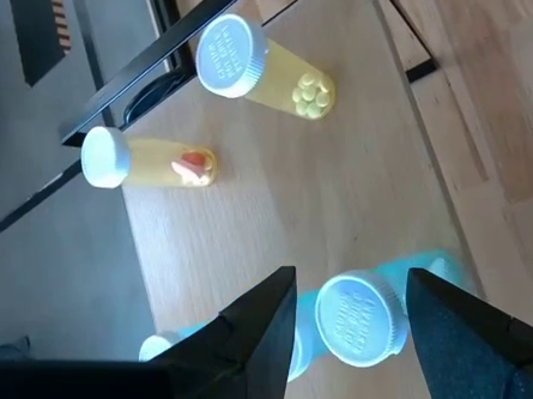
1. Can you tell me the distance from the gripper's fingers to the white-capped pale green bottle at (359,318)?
11 mm.
